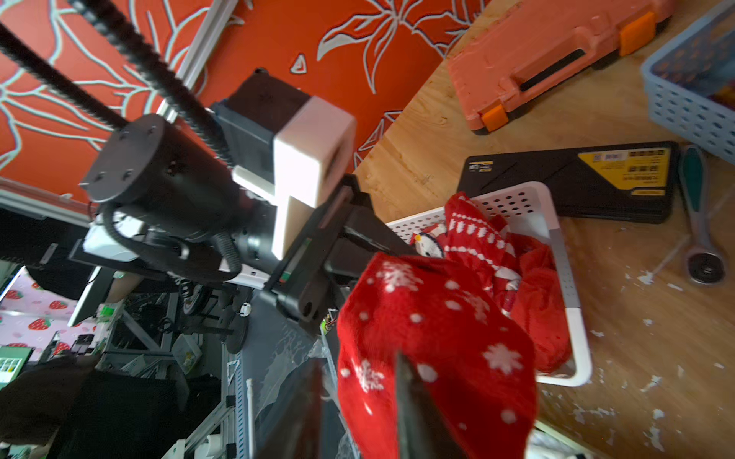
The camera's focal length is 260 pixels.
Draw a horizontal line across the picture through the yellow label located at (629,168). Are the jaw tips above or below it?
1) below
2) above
1) below
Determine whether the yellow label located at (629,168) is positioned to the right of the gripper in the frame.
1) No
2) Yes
2) Yes
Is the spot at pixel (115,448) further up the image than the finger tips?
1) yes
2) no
2) no
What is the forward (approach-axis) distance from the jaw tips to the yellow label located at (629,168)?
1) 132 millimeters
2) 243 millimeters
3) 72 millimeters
2) 243 millimeters
